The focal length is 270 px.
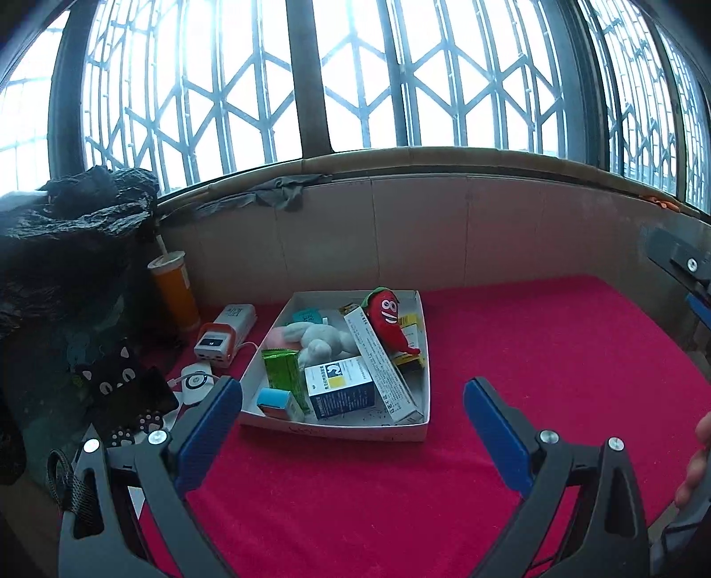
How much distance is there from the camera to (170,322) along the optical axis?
1.740 feet

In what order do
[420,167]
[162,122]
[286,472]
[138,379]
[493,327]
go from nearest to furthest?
[286,472]
[138,379]
[493,327]
[420,167]
[162,122]

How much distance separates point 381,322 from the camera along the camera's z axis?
37.5 centimetres

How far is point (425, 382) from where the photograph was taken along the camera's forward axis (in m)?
0.342

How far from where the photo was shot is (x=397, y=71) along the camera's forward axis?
500mm

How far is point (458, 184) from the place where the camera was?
0.492m

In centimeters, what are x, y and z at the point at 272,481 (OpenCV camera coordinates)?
(-9.5, 21.2, 25.9)

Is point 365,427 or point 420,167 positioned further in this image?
point 420,167

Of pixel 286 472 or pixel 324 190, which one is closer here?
pixel 286 472

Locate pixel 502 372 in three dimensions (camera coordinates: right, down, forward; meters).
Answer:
(0.227, 0.110, 0.361)

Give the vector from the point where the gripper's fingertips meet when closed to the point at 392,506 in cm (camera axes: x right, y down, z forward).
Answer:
(4.1, 18.0, 9.2)

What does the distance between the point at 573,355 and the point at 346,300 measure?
1.462ft

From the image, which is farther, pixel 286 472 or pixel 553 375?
pixel 553 375

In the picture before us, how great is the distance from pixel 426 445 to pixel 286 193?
479 mm

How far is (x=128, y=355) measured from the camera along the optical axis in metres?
0.319

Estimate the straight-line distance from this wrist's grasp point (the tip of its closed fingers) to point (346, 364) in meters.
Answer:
0.225

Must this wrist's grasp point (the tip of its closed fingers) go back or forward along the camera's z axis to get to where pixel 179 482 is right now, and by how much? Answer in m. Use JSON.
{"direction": "back", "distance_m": 0.079}

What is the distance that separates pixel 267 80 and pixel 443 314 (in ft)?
2.503

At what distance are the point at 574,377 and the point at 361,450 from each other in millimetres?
343

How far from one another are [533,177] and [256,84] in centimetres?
76.8

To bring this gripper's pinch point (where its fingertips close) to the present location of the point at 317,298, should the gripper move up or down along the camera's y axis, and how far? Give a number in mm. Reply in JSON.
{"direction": "up", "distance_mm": 39}

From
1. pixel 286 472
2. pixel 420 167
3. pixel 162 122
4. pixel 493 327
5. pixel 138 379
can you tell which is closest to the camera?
pixel 286 472

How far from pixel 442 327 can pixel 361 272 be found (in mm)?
211

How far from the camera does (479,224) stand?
0.529 metres

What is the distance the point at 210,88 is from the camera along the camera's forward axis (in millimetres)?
542

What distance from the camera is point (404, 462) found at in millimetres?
270

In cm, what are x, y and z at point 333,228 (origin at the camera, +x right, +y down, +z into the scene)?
(-3.9, -14.5, 53.7)
